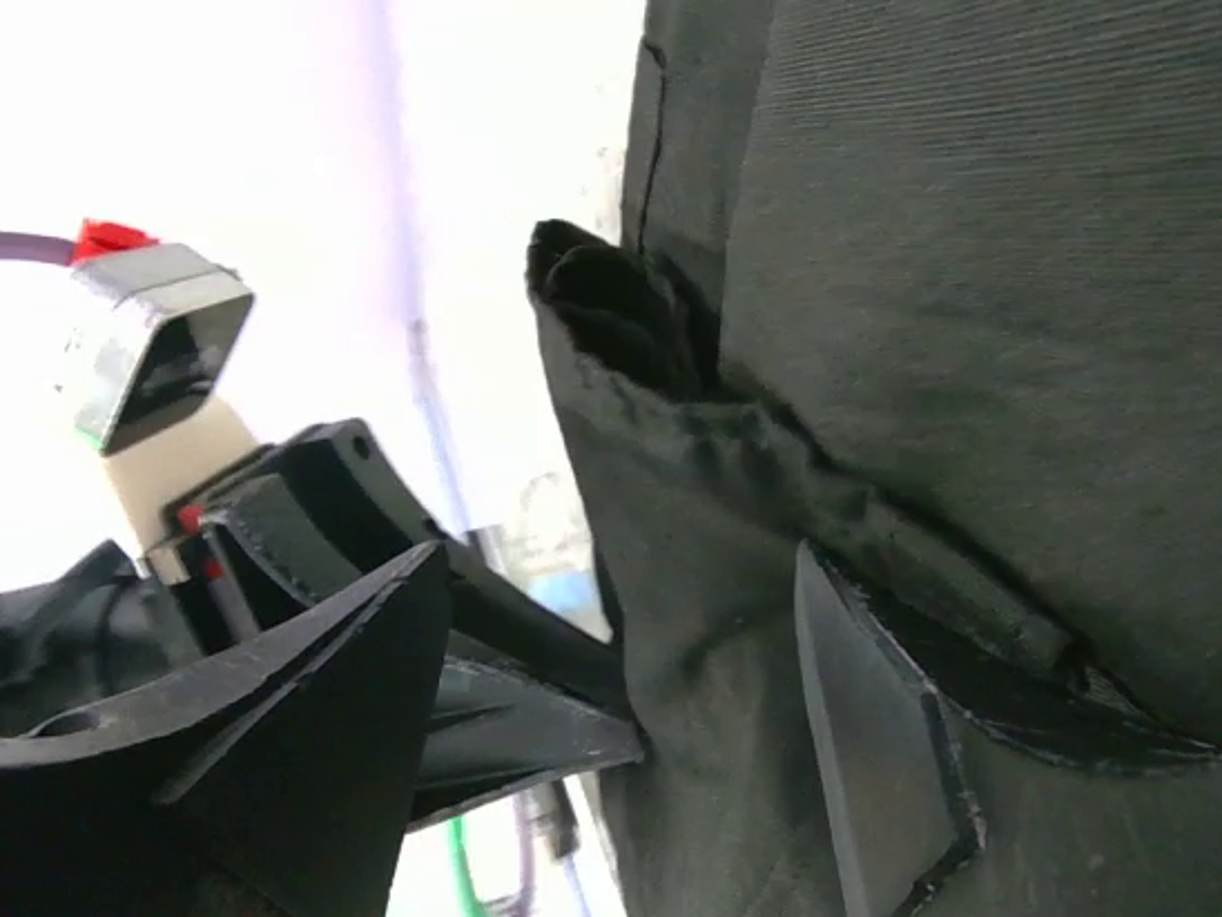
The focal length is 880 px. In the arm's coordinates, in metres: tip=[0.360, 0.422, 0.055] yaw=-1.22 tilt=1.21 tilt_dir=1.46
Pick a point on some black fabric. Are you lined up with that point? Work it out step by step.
Black fabric: at (995, 190)
Going straight down, the gripper lands at: (720, 542)
Offset right in the image ≈ 0.045 m
Offset up in the image ≈ 0.067 m
Image right, in the arm's axes = (cos(yaw), sin(yaw)) = (cos(-1.22), sin(-1.22)) = (0.344, -0.939)
Image up, in the arm's axes = (-sin(yaw), cos(yaw)) = (0.939, 0.344)
Move = offset right · image right + offset up · image up = 0.045 · (0.344, -0.939) + 0.067 · (0.939, 0.344) = (0.078, -0.019) m
Target = tip + move = (0.360, 0.422) + (0.078, -0.019) = (0.438, 0.403) m
Distance to move = √(0.078² + (-0.019)²) = 0.080 m
Lined up (within 0.02 m)? 0.080 ≥ 0.02, so no
